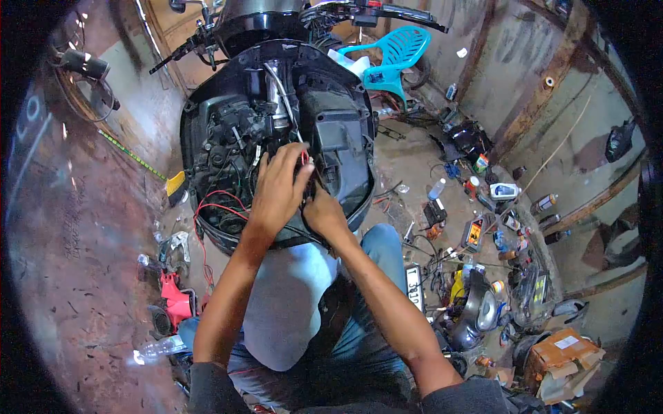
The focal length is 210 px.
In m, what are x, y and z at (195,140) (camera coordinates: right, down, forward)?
(-0.263, -0.131, 0.331)

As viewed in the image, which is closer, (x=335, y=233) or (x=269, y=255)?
(x=335, y=233)

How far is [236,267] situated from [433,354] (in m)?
0.333

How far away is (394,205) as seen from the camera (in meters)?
1.161

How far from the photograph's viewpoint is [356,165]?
438 mm

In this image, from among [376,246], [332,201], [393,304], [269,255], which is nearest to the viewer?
[393,304]

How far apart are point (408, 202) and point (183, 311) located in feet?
4.443

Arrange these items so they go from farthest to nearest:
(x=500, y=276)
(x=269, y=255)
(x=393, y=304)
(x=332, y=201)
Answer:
(x=500, y=276), (x=269, y=255), (x=332, y=201), (x=393, y=304)

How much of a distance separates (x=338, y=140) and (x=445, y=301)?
3.066 ft

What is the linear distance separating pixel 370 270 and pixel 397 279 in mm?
214

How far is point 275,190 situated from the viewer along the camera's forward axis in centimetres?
31.9

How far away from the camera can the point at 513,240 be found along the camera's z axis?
90.1cm

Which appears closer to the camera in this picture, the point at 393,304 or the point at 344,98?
the point at 393,304

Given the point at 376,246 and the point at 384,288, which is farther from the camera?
the point at 376,246

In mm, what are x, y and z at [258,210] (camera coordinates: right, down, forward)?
(-116, 3, 321)

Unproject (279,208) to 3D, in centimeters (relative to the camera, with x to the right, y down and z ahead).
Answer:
(-8.1, 0.0, 32.4)

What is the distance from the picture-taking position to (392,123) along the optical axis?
1.501 meters

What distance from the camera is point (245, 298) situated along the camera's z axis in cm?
30.7

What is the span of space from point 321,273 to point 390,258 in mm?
171

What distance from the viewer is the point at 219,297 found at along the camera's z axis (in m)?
0.275

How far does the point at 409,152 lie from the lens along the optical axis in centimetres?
134.4

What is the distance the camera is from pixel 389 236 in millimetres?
526

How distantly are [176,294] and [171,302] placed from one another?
0.058 m
